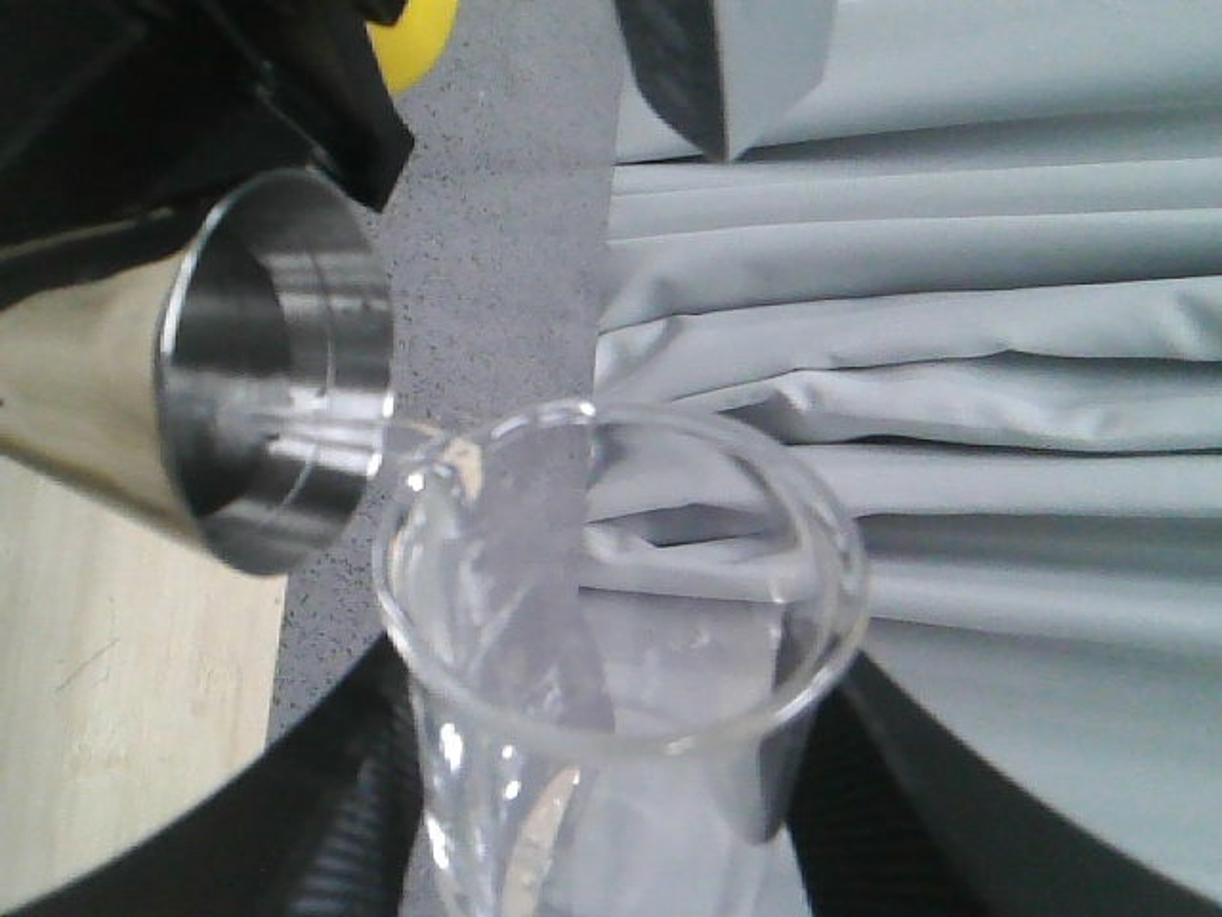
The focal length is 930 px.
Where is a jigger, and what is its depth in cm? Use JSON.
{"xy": [134, 371], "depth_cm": 9.1}
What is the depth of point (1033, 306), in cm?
52.7
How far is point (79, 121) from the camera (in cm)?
11.5
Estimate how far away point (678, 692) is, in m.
0.141
